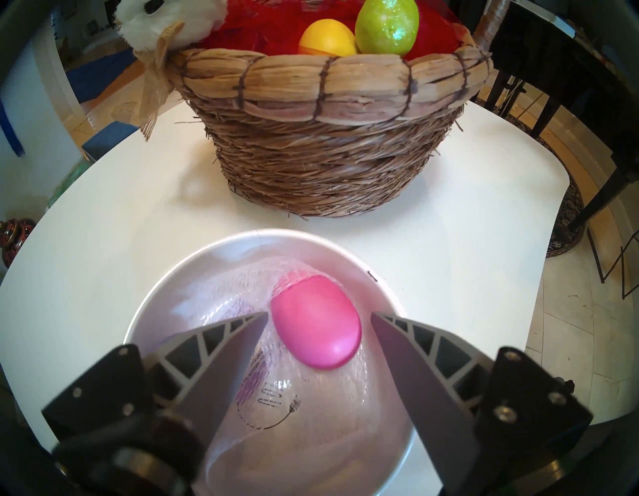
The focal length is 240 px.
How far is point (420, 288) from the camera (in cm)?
17.7
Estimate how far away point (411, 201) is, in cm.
22.1
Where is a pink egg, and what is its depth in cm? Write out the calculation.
Pixel: (317, 330)
Opposite edges: (279, 268), (347, 362)
Apparent size = √((347 − 279)² + (362 − 268)²) = 116 px
Real size ≈ 6.2 cm
Distance = focal length × real size ÷ apparent size = 240 × 6.2 ÷ 116 = 12.8 cm
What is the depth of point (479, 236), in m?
0.20
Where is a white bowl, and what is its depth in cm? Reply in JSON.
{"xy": [165, 286], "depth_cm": 12.1}
